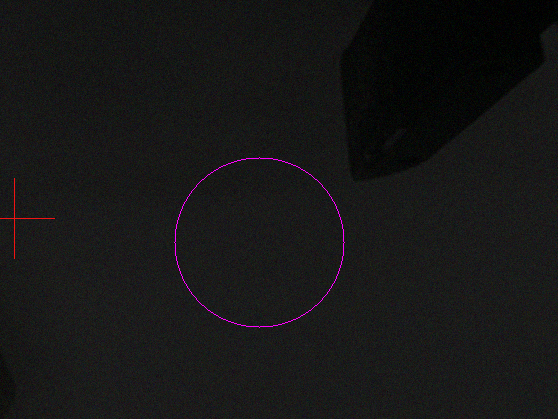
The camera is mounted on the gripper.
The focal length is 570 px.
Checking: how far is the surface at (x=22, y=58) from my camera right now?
11.5 cm.
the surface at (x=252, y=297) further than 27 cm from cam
Nope.
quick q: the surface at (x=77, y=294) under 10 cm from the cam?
Nope.
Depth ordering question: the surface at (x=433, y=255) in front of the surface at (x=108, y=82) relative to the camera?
Nope.
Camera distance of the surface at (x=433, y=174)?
13.9 cm.
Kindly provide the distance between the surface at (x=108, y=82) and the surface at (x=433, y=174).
7.7 cm.
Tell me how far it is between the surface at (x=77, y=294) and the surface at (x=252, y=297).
4.8 cm.
